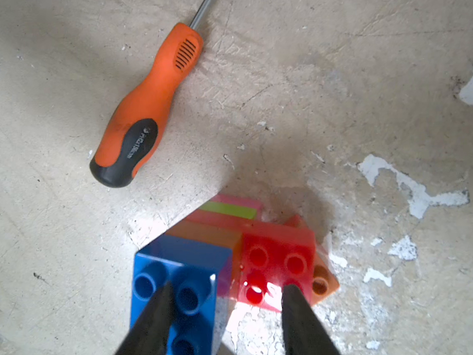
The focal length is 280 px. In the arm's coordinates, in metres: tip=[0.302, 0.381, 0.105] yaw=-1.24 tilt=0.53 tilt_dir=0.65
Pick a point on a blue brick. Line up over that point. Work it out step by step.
Blue brick: pixel (191, 263)
Spot straight below the gripper: (228, 297)
Gap right in the image ≈ -0.012 m
Gap up in the image ≈ 0.011 m
Image right, in the arm's axes = (cos(yaw), sin(yaw)) = (cos(-1.24), sin(-1.24)) = (0.325, -0.946)
Image up, in the arm's axes = (-sin(yaw), cos(yaw)) = (0.946, 0.325)
Move = gap right × image right + gap up × image up = -0.012 × (0.325, -0.946) + 0.011 × (0.946, 0.325) = (0.007, 0.015) m
Goal = tip + move = (0.302, 0.381) + (0.007, 0.015) = (0.309, 0.396) m
Length of the move = √(0.007² + 0.015²) = 0.017 m
Lined up before the move (within 0.02 m)? 0.017 < 0.02, so yes
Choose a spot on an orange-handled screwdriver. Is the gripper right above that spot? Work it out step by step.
Orange-handled screwdriver: pixel (135, 128)
Spot straight below the gripper: (228, 297)
Gap right in the image ≈ -0.069 m
Gap up in the image ≈ 0.060 m
Image right, in the arm's axes = (cos(yaw), sin(yaw)) = (cos(-1.24), sin(-1.24)) = (0.325, -0.946)
Image up, in the arm's axes = (-sin(yaw), cos(yaw)) = (0.946, 0.325)
Move = gap right × image right + gap up × image up = -0.069 × (0.325, -0.946) + 0.060 × (0.946, 0.325) = (0.034, 0.085) m
Goal = tip + move = (0.302, 0.381) + (0.034, 0.085) = (0.336, 0.466) m
Length of the move = √(0.034² + 0.085²) = 0.092 m
Lined up (within 0.02 m)? 0.092 ≥ 0.02, so no
